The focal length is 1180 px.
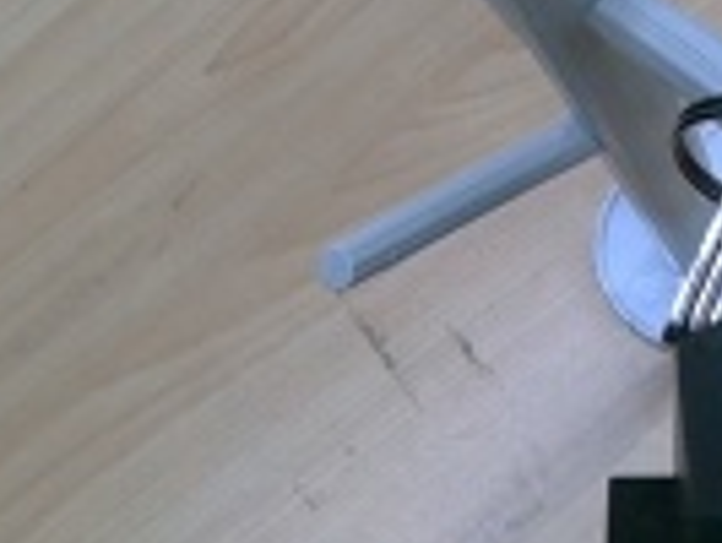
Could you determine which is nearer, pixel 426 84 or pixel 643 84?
pixel 643 84

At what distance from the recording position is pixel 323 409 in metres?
0.351

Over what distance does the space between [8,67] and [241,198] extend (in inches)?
3.48

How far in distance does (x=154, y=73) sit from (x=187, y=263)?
0.198 feet

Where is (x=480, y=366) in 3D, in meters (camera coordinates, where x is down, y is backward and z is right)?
(0.027, -0.337, 0.034)

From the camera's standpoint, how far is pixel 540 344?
13.06 inches

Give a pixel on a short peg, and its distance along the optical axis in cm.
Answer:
[675,46], 12.8 cm

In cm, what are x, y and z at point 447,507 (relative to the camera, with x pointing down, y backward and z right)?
(6.6, -33.3, 2.5)

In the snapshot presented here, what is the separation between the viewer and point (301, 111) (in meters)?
0.369

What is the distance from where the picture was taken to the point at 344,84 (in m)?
0.366

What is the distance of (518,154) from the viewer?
0.646 feet

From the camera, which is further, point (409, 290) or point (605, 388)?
point (409, 290)

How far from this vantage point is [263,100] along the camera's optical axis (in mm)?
374

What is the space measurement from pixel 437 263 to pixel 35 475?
135 millimetres

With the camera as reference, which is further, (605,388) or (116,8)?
(116,8)

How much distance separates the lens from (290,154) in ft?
1.206

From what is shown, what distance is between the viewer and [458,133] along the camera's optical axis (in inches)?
13.83

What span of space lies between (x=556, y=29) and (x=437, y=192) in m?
0.054
